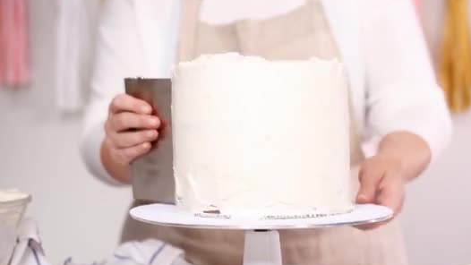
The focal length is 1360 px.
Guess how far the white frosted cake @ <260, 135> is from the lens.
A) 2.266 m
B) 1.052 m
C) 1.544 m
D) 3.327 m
C)
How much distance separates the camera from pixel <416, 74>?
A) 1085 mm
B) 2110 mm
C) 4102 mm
B)
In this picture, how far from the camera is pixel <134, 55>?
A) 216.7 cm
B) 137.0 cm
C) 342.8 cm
A)
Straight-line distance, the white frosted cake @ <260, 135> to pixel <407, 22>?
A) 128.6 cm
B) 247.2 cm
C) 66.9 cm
C)
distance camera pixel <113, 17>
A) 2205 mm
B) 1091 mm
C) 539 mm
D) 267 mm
A)
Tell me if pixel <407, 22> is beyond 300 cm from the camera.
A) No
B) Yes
A)
